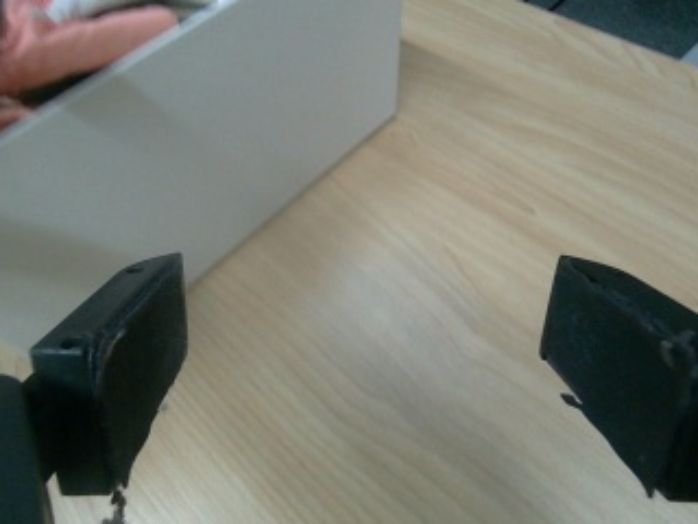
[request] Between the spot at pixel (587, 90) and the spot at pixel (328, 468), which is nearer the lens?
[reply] the spot at pixel (328, 468)
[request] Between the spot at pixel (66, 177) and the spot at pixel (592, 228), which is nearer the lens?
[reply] the spot at pixel (66, 177)
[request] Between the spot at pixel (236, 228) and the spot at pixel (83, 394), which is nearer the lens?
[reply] the spot at pixel (83, 394)
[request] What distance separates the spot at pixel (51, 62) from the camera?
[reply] The depth is 24.1 centimetres.
